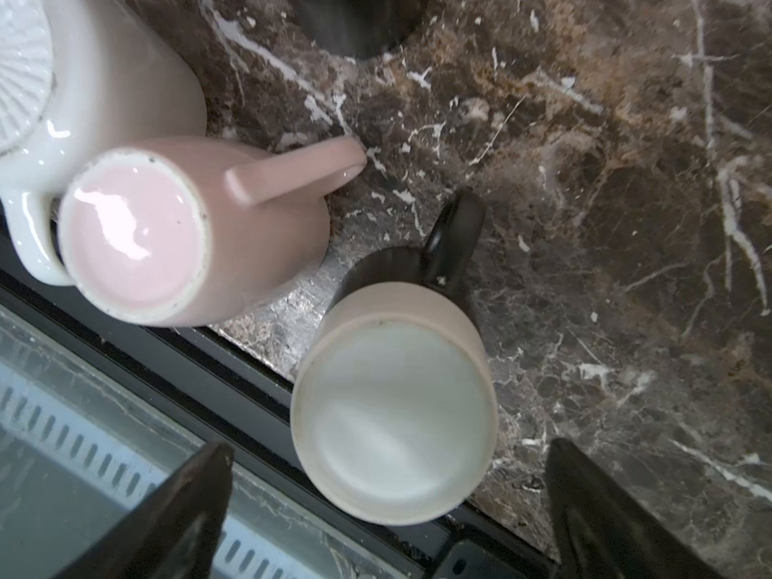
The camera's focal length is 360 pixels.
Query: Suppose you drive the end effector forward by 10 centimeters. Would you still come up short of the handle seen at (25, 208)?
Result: no
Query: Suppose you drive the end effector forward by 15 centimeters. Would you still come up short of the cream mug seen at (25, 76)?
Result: no
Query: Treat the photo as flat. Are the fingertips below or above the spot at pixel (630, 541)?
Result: above
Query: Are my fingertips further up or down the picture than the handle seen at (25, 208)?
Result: down
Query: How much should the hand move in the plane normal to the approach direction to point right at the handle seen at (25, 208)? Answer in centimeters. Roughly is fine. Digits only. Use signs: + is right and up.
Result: -14, 4
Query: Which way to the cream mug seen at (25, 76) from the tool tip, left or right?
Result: left
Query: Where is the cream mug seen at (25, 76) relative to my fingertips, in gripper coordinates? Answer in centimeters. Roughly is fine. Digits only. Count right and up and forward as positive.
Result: -13, 8, 8
